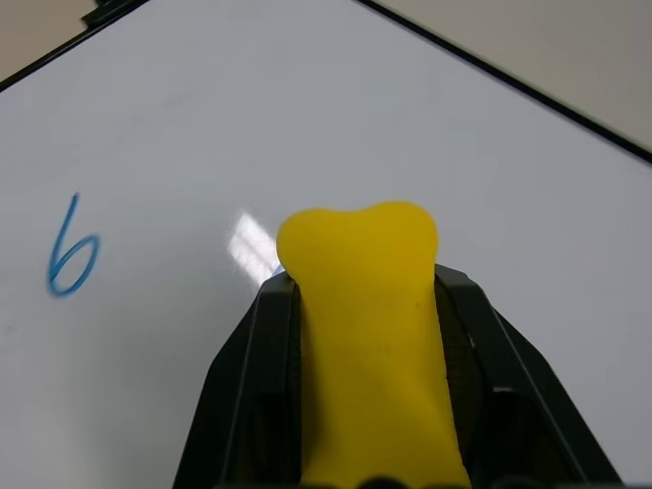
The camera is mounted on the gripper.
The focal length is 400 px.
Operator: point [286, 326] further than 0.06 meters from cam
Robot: yes
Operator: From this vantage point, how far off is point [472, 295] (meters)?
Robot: 0.077 meters
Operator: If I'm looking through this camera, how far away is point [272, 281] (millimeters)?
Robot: 89 millimeters
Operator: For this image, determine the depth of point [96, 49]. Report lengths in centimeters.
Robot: 16.4 centimeters
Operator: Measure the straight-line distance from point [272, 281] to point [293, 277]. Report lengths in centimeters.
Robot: 0.5 centimeters
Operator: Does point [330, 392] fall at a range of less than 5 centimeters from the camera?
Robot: no
